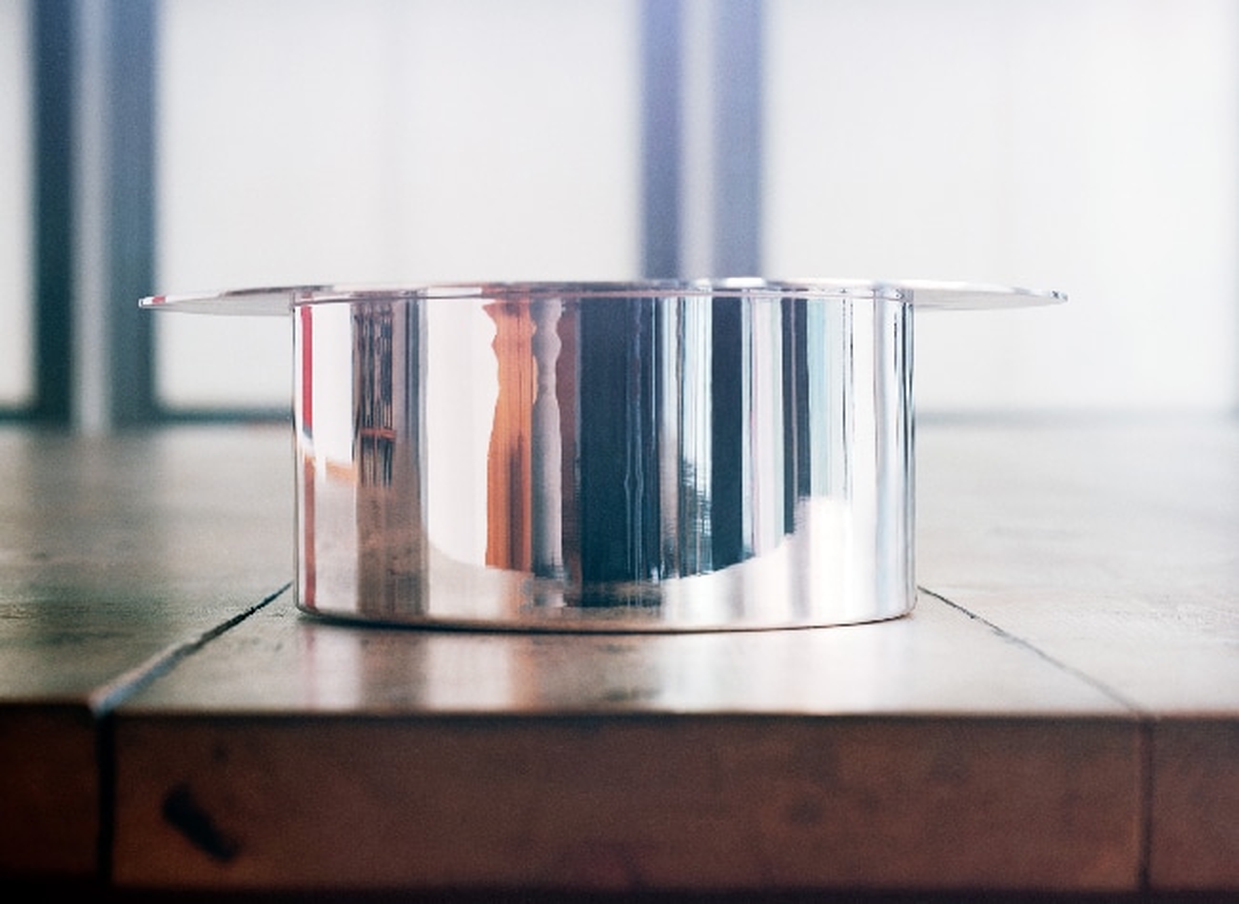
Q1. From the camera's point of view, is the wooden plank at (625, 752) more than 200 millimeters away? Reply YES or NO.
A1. YES.

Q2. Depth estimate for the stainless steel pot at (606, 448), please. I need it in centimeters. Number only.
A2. 62.2

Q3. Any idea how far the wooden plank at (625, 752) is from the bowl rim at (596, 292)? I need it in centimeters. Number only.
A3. 15.3

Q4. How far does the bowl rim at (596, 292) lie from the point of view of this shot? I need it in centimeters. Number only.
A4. 62.0

